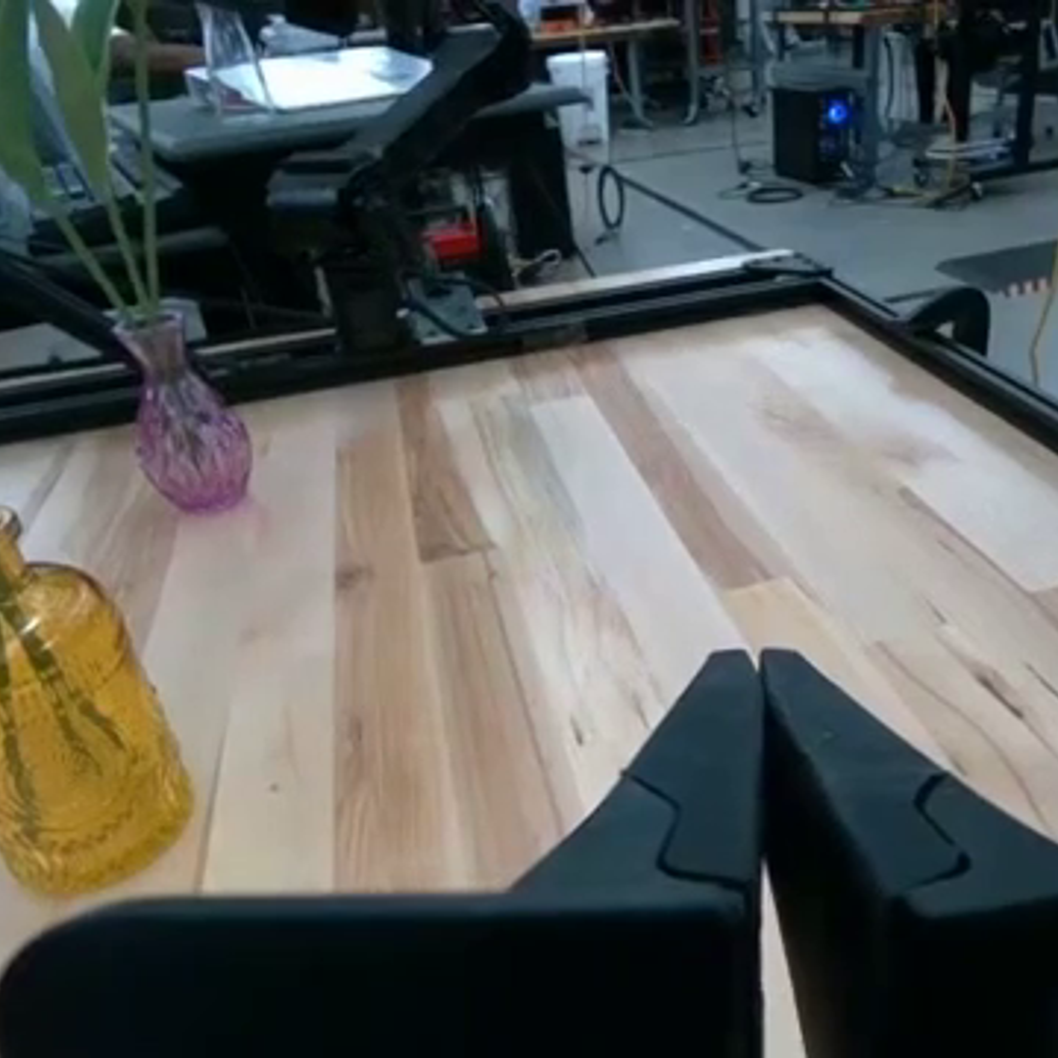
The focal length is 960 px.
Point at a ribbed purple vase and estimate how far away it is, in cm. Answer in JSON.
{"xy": [192, 436], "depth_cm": 53.8}
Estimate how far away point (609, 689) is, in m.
0.396
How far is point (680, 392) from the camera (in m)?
0.667
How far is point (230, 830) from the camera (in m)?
0.344
